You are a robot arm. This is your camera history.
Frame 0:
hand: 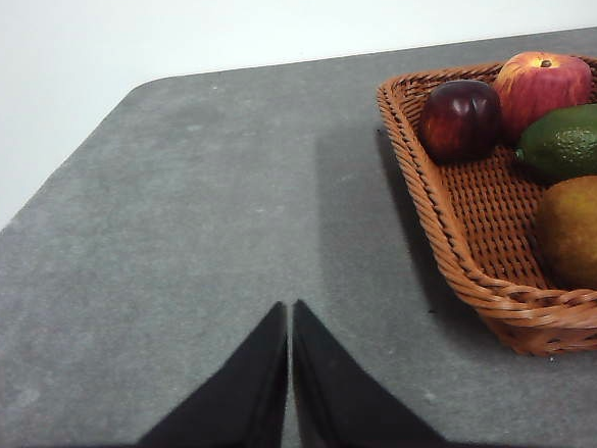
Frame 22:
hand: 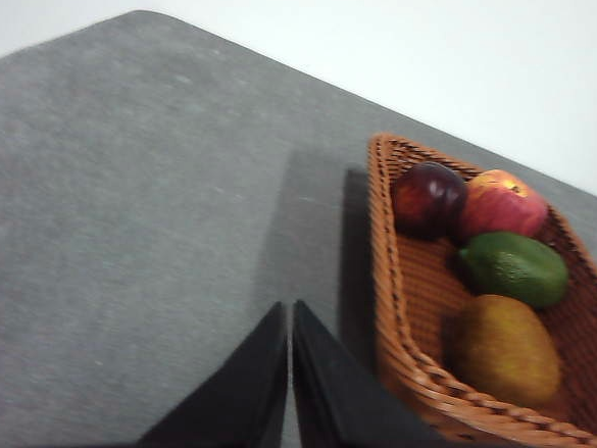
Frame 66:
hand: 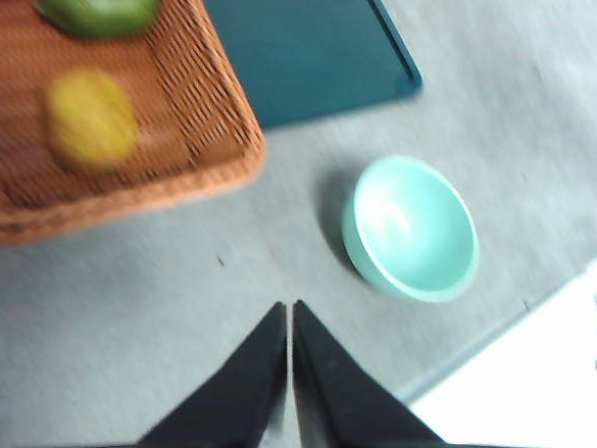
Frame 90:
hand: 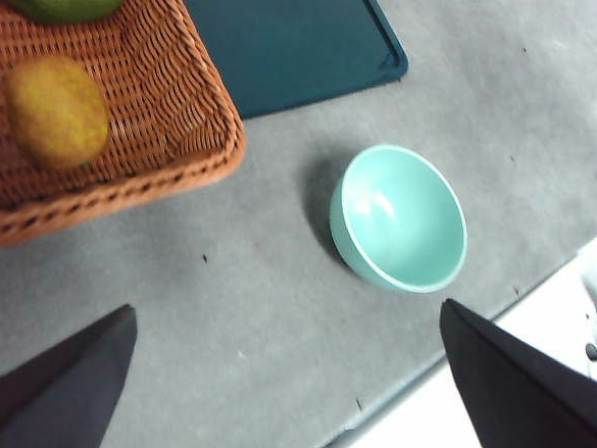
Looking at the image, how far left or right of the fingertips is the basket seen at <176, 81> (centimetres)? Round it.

left by 8

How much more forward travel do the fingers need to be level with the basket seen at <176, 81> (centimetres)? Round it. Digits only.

24

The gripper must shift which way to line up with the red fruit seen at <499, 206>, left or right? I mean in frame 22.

right

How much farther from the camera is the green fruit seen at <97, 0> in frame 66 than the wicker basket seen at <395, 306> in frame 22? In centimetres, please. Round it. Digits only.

9

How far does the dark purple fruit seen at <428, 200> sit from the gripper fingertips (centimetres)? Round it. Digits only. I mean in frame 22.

27

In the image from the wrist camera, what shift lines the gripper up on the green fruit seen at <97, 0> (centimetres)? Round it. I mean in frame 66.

left by 13 / up by 9

